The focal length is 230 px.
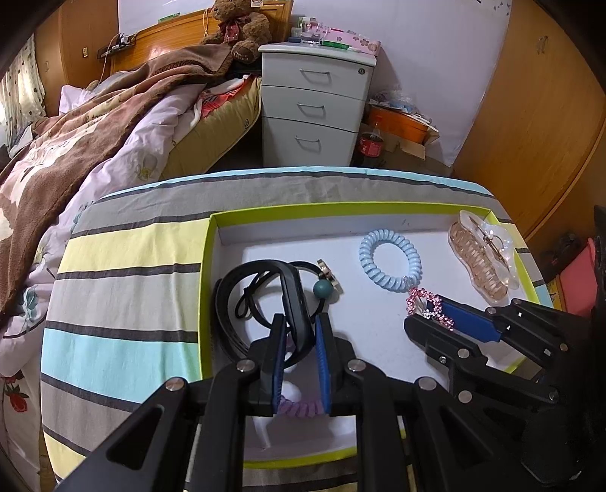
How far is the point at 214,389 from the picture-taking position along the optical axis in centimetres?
6.4

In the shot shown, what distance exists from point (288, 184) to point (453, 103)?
4.239 ft

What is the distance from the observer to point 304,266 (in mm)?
165

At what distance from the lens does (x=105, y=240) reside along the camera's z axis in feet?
0.55

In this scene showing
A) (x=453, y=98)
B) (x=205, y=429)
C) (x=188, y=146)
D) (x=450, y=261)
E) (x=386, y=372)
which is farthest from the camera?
(x=453, y=98)

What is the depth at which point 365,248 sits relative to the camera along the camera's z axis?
0.570 feet

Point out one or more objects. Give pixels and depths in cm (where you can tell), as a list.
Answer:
- teddy bear [238, 27]
- thin black hair elastic [246, 298]: 14.7 cm
- black wristband [293, 298]: 12.5 cm
- white three-drawer nightstand [314, 110]: 73.5 cm
- teal bead [323, 290]: 14.7 cm
- bed [113, 125]

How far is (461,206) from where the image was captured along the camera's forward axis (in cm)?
18.2

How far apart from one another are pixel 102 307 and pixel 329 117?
88.0cm

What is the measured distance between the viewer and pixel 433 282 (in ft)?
0.56

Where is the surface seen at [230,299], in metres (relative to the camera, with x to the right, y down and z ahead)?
(-0.046, 0.026, 0.148)

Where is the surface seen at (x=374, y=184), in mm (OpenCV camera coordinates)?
(80, -81, 231)

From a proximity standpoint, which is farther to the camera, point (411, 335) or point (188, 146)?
point (188, 146)

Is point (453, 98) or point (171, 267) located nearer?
point (171, 267)

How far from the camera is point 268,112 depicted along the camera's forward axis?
0.78 meters

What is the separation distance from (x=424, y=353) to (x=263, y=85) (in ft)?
3.03

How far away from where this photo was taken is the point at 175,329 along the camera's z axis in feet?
0.44

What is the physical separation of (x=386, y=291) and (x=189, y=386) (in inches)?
5.60
